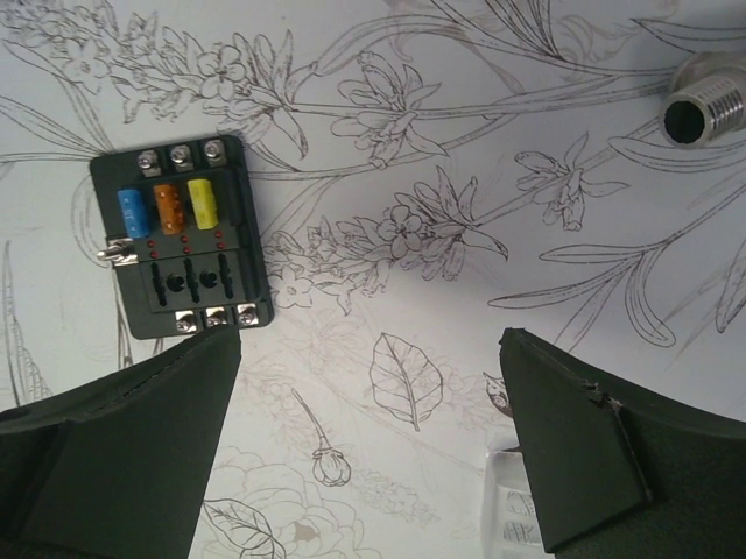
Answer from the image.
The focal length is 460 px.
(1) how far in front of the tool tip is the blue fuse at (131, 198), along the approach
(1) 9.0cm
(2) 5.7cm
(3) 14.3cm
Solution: 2
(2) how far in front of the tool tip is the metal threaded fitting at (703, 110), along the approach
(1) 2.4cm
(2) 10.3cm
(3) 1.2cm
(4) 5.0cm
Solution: 4
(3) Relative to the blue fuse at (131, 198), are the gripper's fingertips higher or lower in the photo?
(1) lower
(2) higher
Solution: 1
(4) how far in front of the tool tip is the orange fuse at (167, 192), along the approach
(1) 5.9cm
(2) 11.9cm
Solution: 1
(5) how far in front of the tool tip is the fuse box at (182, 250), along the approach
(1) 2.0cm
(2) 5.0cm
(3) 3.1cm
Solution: 2
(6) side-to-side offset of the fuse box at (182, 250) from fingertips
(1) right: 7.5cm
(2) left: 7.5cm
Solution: 2
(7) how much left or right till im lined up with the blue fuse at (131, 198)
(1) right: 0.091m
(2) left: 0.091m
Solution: 2
